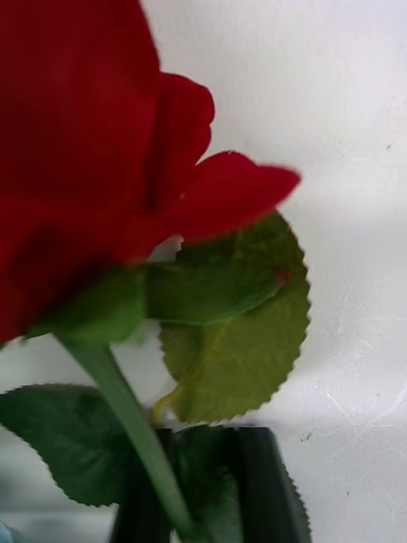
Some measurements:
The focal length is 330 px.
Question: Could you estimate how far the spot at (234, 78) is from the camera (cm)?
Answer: 7.4 centimetres

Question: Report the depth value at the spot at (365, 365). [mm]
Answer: 90 millimetres

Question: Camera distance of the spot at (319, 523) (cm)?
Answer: 10.8 centimetres

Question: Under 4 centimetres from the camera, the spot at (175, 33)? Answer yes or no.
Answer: no

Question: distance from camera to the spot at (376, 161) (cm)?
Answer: 7.6 centimetres

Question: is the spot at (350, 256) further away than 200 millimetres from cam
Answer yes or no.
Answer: no

